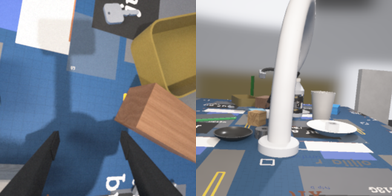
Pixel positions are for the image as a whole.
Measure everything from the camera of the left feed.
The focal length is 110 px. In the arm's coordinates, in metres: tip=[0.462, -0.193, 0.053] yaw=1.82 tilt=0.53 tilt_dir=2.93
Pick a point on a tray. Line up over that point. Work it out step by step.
Tray: pixel (180, 52)
Spot straight below the gripper: (86, 131)
Offset right in the image ≈ 0.166 m
Offset up in the image ≈ 0.123 m
Image right, in the arm's axes = (cos(yaw), sin(yaw)) = (cos(1.82), sin(1.82)) = (-0.247, 0.969)
Image up, in the arm's axes = (-sin(yaw), cos(yaw)) = (-0.969, -0.247)
Move = offset right × image right + offset up × image up = 0.166 × (-0.247, 0.969) + 0.123 × (-0.969, -0.247) = (-0.160, 0.130) m
Goal = tip + move = (0.462, -0.193) + (-0.160, 0.130) = (0.302, -0.063) m
Length of the move = √((-0.160)² + 0.130²) = 0.206 m
Lined up before the move (within 0.02 m)? 0.206 ≥ 0.02, so no
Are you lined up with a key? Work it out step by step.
Key: pixel (117, 13)
Spot straight below the gripper: (86, 131)
Offset right in the image ≈ 0.045 m
Offset up in the image ≈ 0.166 m
Image right, in the arm's axes = (cos(yaw), sin(yaw)) = (cos(1.82), sin(1.82)) = (-0.247, 0.969)
Image up, in the arm's axes = (-sin(yaw), cos(yaw)) = (-0.969, -0.247)
Move = offset right × image right + offset up × image up = 0.045 × (-0.247, 0.969) + 0.166 × (-0.969, -0.247) = (-0.172, 0.003) m
Goal = tip + move = (0.462, -0.193) + (-0.172, 0.003) = (0.290, -0.190) m
Length of the move = √((-0.172)² + 0.003²) = 0.172 m
Lined up (within 0.02 m)? 0.172 ≥ 0.02, so no
